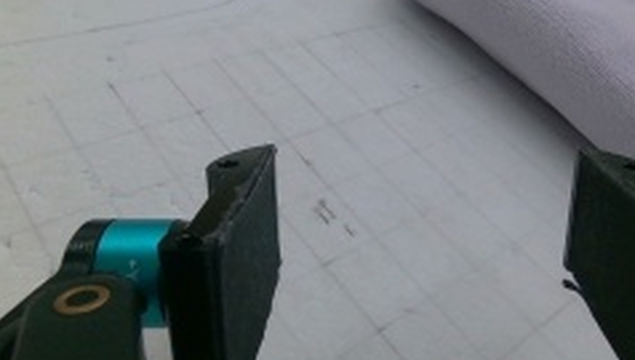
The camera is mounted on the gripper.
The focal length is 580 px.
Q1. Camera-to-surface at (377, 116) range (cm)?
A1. 21.4 cm

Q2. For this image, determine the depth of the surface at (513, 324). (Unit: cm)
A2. 16.0 cm

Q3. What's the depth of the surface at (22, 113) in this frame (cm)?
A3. 18.1 cm

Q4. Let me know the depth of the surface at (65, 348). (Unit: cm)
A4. 6.2 cm

